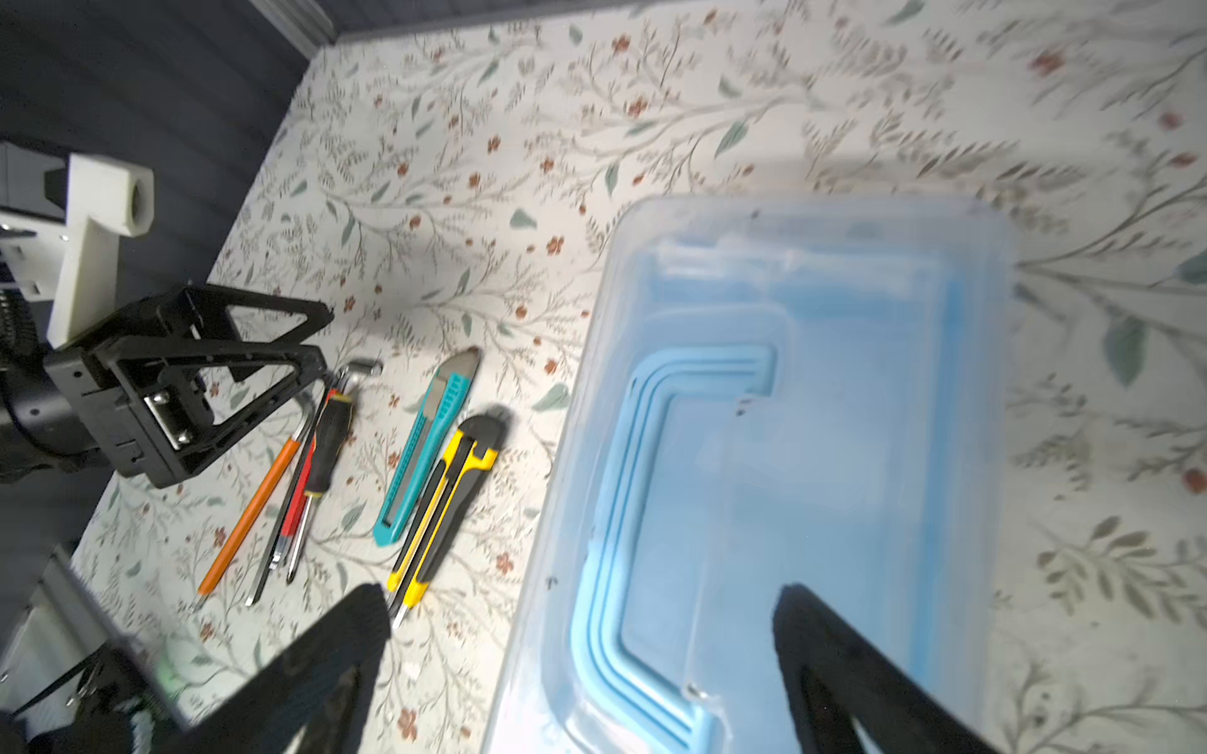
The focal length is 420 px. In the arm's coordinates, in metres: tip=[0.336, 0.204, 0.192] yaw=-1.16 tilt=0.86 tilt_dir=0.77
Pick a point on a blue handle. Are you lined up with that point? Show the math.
Blue handle: at (387, 535)
Spot straight below the gripper: (693, 551)
Offset right in the image ≈ -0.236 m
Offset up in the image ≈ 0.008 m
Image right, in the arm's axes = (cos(yaw), sin(yaw)) = (cos(-1.16), sin(-1.16)) = (0.399, -0.917)
Image up, in the arm's axes = (-sin(yaw), cos(yaw)) = (0.917, 0.399)
Move = offset right × image right + offset up × image up = -0.236 × (0.399, -0.917) + 0.008 × (0.917, 0.399) = (-0.087, 0.220) m
Goal = tip + move = (0.336, 0.204) + (-0.087, 0.220) = (0.249, 0.424) m
Length of the move = √((-0.087)² + 0.220²) = 0.237 m
Lined up (within 0.02 m)? 0.237 ≥ 0.02, so no
